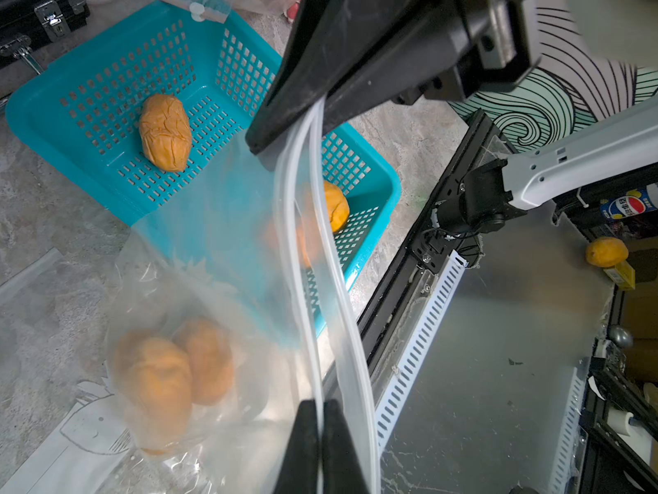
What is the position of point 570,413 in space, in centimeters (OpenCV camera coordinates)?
(48.1, 31.1, 56.6)

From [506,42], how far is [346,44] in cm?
6.1

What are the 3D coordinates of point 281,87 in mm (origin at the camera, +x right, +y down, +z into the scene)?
(-19, -59, 110)

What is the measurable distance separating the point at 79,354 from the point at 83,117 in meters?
0.246

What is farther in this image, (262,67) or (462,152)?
(462,152)

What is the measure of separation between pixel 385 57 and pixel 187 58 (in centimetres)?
38.9

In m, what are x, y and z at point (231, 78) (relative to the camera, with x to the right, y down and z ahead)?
(-0.142, -0.228, 0.397)

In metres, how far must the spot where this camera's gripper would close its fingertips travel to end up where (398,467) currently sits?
0.418

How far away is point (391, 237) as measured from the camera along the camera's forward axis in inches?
19.28

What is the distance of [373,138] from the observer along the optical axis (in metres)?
0.523

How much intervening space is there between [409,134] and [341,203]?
26.8cm

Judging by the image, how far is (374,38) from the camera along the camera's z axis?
0.090 metres

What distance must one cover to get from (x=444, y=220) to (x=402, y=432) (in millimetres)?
327

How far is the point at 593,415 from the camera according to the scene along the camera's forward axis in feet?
1.868

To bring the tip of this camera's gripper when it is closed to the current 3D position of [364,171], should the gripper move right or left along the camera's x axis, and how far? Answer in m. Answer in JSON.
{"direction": "right", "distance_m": 0.053}

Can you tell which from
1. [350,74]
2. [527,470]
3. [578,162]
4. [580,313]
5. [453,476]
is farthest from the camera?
[580,313]

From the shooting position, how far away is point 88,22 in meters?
0.375

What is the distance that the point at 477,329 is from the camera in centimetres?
52.0

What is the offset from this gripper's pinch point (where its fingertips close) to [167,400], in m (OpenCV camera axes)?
(-0.147, 0.083, 0.156)

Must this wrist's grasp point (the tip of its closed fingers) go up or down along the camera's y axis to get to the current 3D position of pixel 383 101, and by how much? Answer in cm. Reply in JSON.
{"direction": "up", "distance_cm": 10.2}

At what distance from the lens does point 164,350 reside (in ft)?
0.853

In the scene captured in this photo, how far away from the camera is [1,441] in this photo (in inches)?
10.13

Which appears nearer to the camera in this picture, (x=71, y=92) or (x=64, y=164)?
(x=64, y=164)

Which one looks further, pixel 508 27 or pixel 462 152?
pixel 462 152

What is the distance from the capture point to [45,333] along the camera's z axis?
0.288m

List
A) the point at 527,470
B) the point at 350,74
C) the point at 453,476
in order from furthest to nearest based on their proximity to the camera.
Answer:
the point at 527,470 > the point at 453,476 > the point at 350,74

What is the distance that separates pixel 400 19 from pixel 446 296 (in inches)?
18.94
